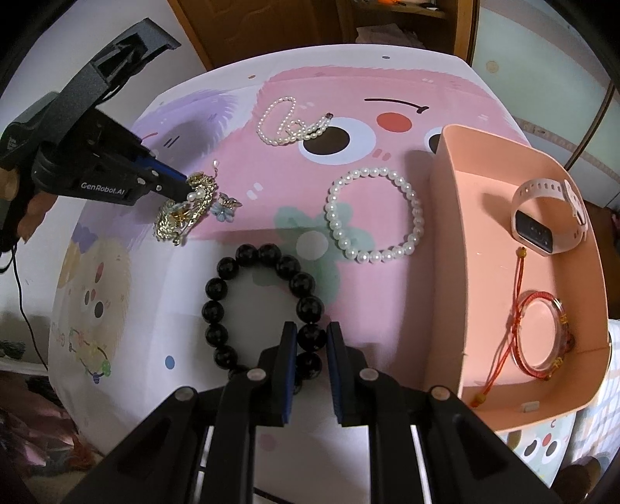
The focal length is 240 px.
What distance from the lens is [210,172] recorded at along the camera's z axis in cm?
20.0

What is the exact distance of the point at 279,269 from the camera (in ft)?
0.465

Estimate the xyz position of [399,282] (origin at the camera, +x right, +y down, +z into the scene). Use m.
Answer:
(0.053, 0.009, 0.134)

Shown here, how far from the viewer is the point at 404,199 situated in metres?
0.153

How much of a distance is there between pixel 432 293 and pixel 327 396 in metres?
0.085

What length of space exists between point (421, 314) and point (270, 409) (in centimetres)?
10.0

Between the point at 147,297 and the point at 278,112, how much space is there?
226mm

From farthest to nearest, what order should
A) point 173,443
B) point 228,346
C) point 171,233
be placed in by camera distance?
point 171,233 → point 228,346 → point 173,443

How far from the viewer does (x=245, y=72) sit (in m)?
0.288

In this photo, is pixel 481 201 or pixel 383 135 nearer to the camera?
pixel 481 201

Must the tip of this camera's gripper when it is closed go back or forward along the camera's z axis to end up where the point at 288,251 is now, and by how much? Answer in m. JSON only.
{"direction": "forward", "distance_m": 0.026}

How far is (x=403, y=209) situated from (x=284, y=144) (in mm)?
121

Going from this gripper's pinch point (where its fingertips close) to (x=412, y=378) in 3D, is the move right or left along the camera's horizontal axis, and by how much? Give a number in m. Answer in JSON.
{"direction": "right", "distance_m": 0.056}

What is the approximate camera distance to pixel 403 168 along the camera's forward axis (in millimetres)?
163

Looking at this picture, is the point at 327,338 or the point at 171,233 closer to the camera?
the point at 327,338

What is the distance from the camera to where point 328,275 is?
144mm

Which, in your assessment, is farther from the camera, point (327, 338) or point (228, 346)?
point (228, 346)

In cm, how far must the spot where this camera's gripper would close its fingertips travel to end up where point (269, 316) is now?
3.0

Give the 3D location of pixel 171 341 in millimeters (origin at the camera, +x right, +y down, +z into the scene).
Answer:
(-103, 55, 148)

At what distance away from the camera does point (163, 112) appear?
303 millimetres

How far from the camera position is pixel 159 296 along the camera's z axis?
0.164m

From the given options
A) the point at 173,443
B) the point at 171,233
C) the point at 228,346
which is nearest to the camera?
the point at 173,443

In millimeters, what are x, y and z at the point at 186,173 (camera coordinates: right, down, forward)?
(-130, -98, 209)

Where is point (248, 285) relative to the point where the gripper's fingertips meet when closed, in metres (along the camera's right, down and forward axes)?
(-0.042, -0.024, 0.022)

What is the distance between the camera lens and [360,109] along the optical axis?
0.197 metres

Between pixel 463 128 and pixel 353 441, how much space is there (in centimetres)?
20.7

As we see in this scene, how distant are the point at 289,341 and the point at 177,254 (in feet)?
0.436
